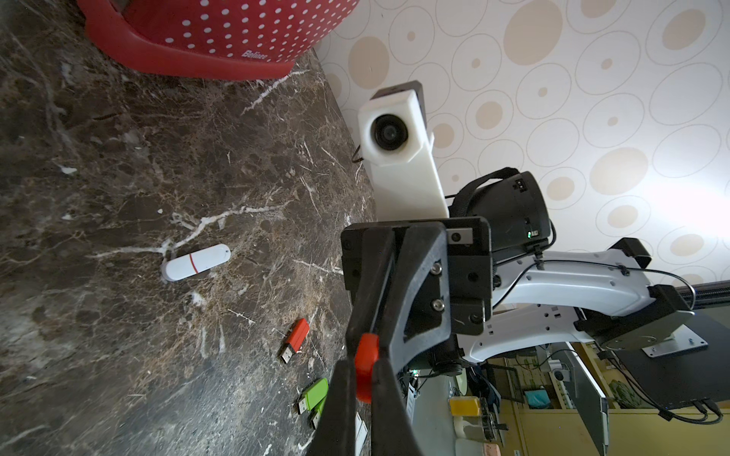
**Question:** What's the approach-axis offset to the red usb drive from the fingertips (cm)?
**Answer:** 15.2

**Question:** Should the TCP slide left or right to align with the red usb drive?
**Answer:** left

